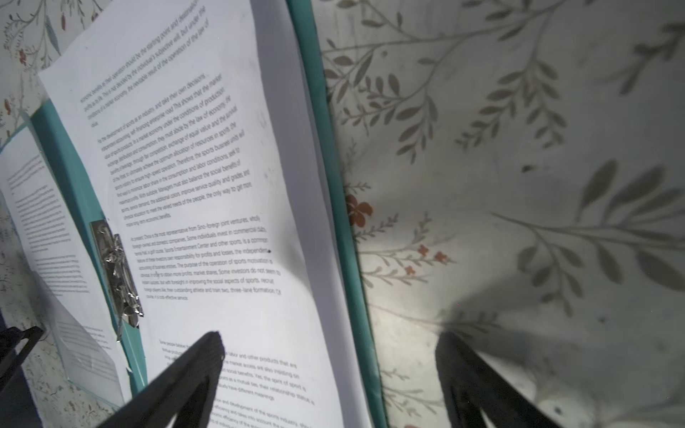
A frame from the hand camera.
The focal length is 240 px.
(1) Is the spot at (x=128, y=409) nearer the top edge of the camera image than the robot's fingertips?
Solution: No.
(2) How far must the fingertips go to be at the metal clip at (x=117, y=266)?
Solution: Around 21.4 centimetres, I'd say.
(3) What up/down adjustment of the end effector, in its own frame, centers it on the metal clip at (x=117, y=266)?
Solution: Shift 4.7 centimetres down.
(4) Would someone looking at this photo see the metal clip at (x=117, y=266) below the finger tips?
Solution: No.
